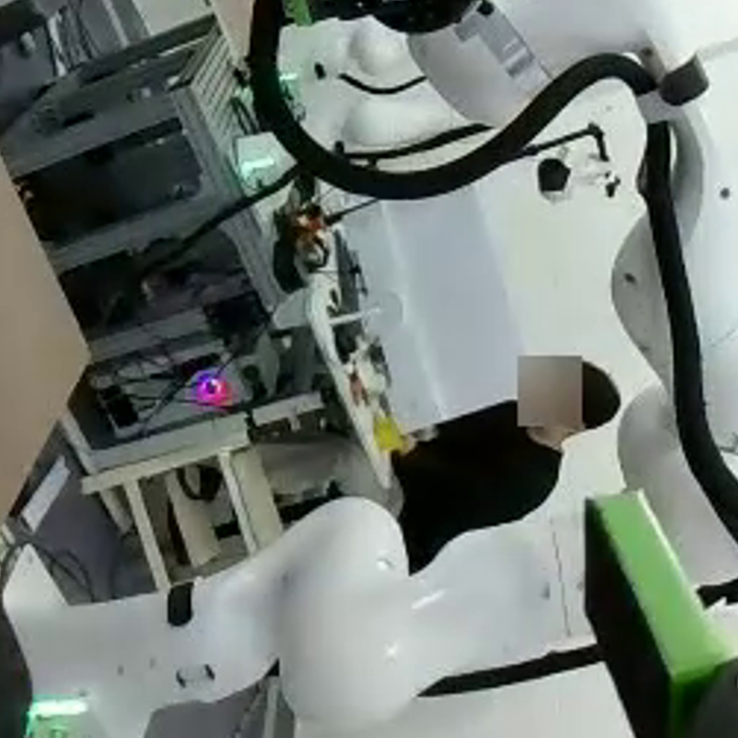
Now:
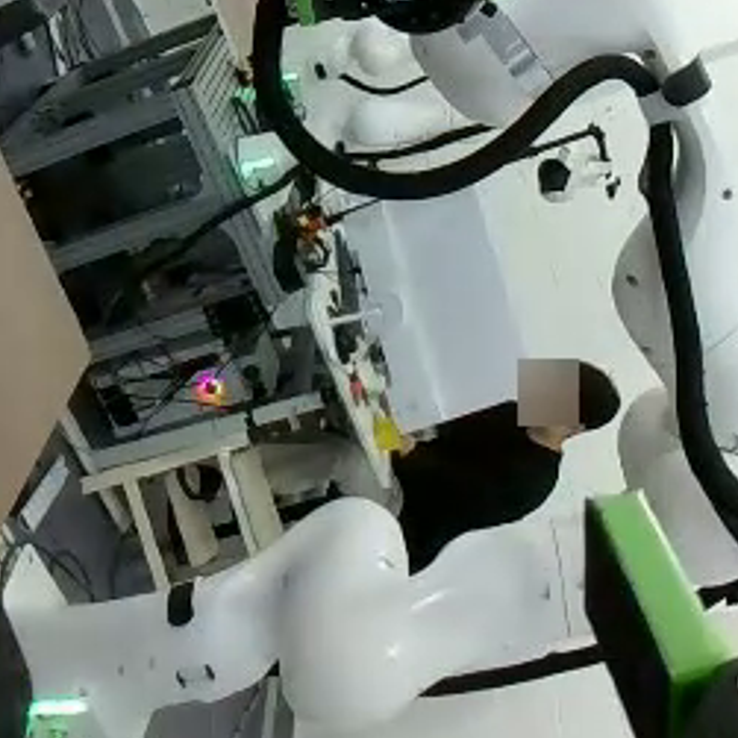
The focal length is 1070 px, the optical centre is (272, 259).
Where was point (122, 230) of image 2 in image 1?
[122, 231]
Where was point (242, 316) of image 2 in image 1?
[242, 316]
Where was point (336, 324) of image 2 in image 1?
[336, 324]
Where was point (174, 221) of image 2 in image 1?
[174, 222]
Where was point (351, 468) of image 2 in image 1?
[351, 468]
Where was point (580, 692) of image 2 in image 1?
[579, 692]
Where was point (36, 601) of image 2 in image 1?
[36, 601]
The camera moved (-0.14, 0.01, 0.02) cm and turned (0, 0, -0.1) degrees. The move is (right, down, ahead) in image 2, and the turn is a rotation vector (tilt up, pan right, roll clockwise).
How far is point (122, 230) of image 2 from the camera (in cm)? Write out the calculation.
In image 1: (122, 231)
Lens distortion: small
Without the rotation = (122, 231) rotated by (0, 0, 0.1) degrees = (122, 231)
Disparity in y = 231 - 230 = 1 px, too small to triangulate
Estimated depth: about 274.0 cm
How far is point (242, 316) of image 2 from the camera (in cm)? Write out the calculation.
In image 1: (242, 316)
Lens distortion: small
Without the rotation = (242, 316) rotated by (0, 0, 0.1) degrees = (242, 316)
Disparity in x = 242 - 242 = 0 px, too small to triangulate
Estimated depth: about 295.6 cm
